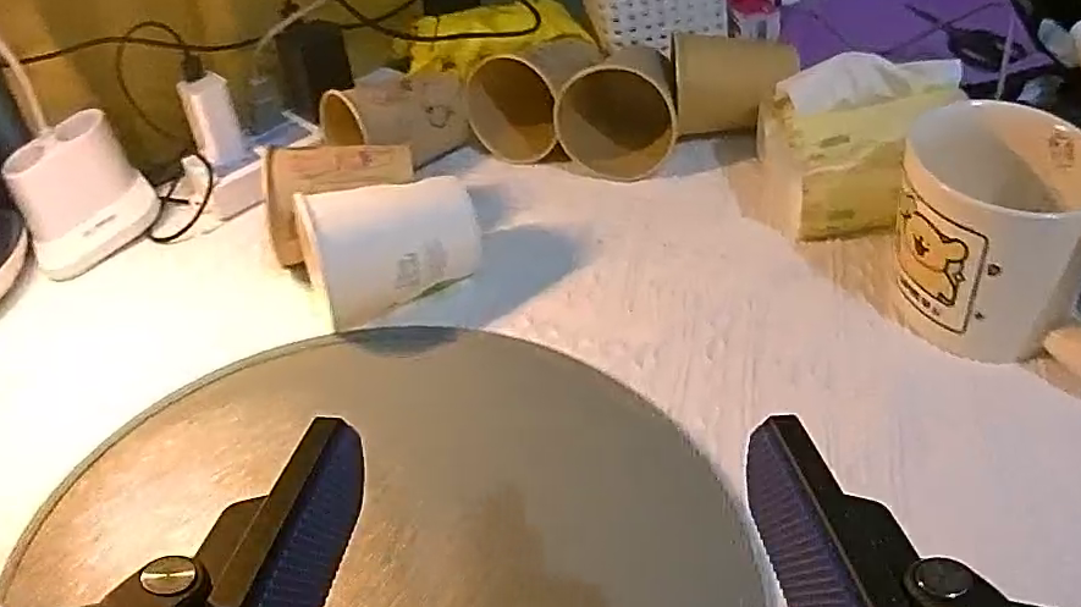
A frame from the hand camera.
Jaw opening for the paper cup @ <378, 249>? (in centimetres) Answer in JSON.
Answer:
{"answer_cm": 5.8}
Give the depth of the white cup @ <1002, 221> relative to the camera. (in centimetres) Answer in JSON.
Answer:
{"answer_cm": 25.2}
